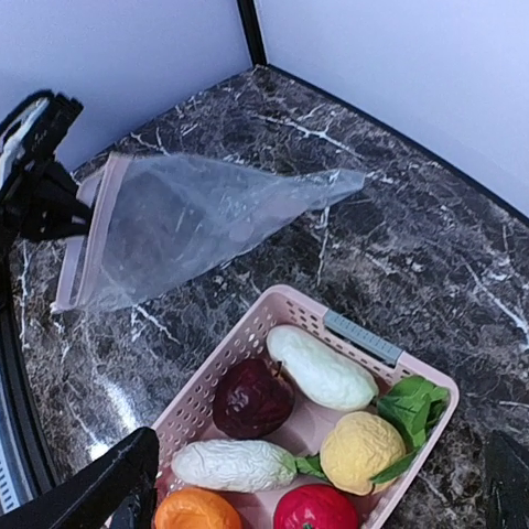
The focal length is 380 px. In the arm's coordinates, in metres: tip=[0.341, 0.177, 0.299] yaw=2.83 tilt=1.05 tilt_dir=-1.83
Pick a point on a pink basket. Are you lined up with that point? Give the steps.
Pink basket: pixel (186, 423)
Going straight down, the gripper lands at: (346, 480)
Offset right in the picture: about -0.157 m
Offset up in the picture: about 0.050 m
Picture right, in the arm's axes = (cos(yaw), sin(yaw)) = (cos(2.83), sin(2.83)) = (-0.952, 0.307)
Picture up, in the arm's axes = (-sin(yaw), cos(yaw)) = (-0.307, -0.952)
Move = offset right * picture right + offset up * picture up = -0.157 * (-0.952, 0.307) + 0.050 * (-0.307, -0.952) = (0.134, -0.096) m
Goal = tip + move = (0.341, 0.177) + (0.134, -0.096) = (0.475, 0.081) m
Distance to move = sqrt(0.134^2 + (-0.096)^2) = 0.165 m
Lined up (within 0.02 m)? 0.165 >= 0.02, so no
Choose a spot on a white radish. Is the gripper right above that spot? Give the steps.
White radish: pixel (333, 380)
Going straight down, the gripper lands at: (346, 480)
Offset right in the picture: about -0.010 m
Offset up in the picture: about 0.093 m
Picture right, in the arm's axes = (cos(yaw), sin(yaw)) = (cos(2.83), sin(2.83)) = (-0.952, 0.307)
Picture up, in the arm's axes = (-sin(yaw), cos(yaw)) = (-0.307, -0.952)
Move = offset right * picture right + offset up * picture up = -0.010 * (-0.952, 0.307) + 0.093 * (-0.307, -0.952) = (-0.019, -0.092) m
Goal = tip + move = (0.341, 0.177) + (-0.019, -0.092) = (0.322, 0.085) m
Distance to move = sqrt((-0.019)^2 + (-0.092)^2) = 0.094 m
Lined up (within 0.02 m)? 0.094 >= 0.02, so no
